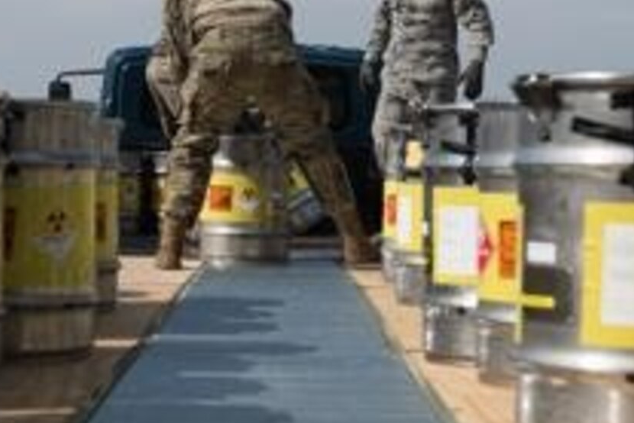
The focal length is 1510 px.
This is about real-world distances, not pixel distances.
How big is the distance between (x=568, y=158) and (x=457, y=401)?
0.90 metres

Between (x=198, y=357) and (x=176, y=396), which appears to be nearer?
(x=176, y=396)

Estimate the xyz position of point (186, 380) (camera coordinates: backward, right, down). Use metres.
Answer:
(-4.29, -0.37, 0.48)

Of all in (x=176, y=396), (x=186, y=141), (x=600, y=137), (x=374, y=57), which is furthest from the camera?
(x=374, y=57)

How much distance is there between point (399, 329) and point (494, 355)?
54.3 inches

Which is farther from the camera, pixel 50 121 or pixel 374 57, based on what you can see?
pixel 374 57

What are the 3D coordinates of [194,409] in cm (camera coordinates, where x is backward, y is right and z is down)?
(-376, -31, 49)

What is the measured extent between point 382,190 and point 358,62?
4.64 ft

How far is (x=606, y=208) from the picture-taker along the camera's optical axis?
346cm

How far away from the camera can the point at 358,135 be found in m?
12.9

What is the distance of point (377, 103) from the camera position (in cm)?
1098

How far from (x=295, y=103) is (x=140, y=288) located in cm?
212

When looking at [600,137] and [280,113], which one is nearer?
[600,137]

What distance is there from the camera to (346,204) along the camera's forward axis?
9.60 meters

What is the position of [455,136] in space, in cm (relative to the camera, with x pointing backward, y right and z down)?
(-518, 47, -26)

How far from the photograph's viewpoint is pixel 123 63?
13004 millimetres

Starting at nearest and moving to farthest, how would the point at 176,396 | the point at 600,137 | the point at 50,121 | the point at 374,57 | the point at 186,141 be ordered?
1. the point at 600,137
2. the point at 176,396
3. the point at 50,121
4. the point at 186,141
5. the point at 374,57

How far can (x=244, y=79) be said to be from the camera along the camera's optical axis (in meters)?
8.94

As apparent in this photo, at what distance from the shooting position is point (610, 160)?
11.4 feet

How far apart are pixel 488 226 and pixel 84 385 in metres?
1.25

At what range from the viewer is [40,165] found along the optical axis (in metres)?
4.81

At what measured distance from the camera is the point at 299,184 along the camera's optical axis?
11914mm

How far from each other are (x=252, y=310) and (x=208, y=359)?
62.4 inches
